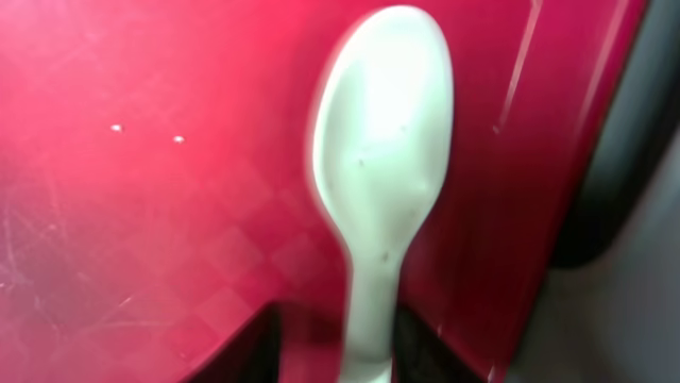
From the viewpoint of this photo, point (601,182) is 8 cm away.
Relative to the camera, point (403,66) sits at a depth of 8 cm.
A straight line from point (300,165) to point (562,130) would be 7 cm long.
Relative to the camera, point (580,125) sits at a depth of 8 cm.
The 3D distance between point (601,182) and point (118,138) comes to 12 cm.
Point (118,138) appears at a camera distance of 8 cm.
